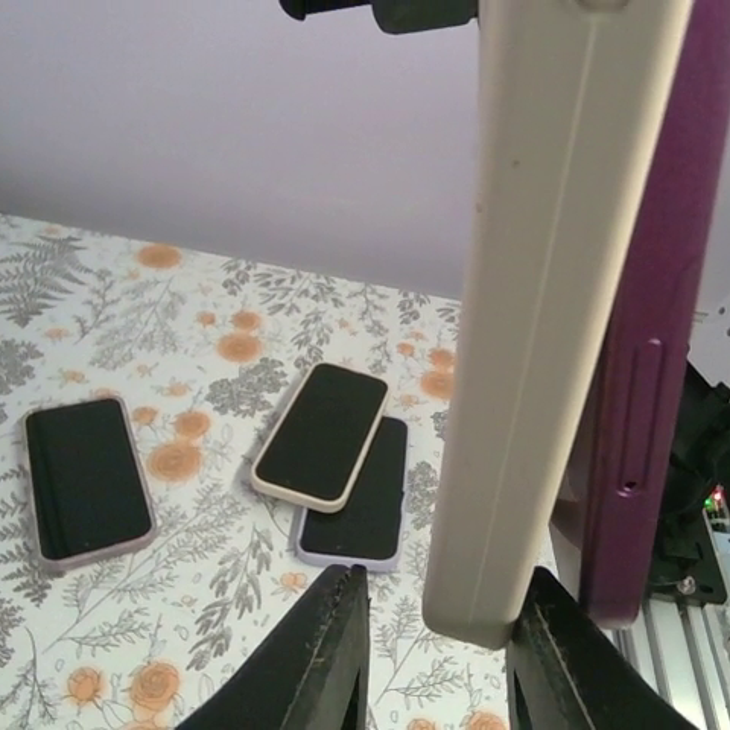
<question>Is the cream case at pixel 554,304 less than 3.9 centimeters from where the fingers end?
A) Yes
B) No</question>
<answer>B</answer>
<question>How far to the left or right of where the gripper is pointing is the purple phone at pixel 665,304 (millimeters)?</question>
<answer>Right: 20 millimeters</answer>
